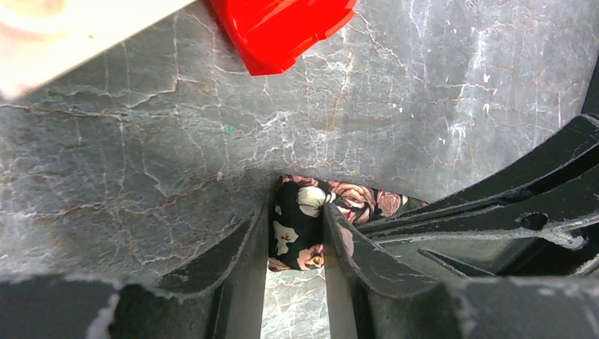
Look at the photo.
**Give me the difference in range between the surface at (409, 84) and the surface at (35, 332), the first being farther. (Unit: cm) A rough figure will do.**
Around 18 cm.

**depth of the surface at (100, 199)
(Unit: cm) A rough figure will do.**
Around 11 cm.

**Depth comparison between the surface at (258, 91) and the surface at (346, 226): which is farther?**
The surface at (258, 91).

